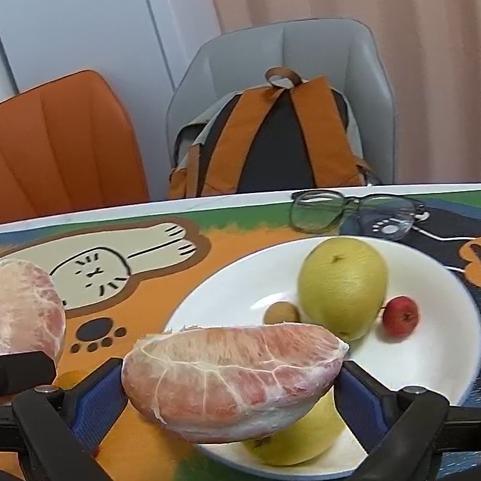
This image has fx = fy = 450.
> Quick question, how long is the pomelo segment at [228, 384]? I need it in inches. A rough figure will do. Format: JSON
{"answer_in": 2}
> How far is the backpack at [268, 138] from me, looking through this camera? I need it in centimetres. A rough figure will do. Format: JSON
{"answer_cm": 74}
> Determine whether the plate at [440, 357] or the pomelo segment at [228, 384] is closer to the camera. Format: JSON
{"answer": "pomelo segment"}
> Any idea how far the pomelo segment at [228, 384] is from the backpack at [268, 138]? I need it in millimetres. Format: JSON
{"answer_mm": 672}
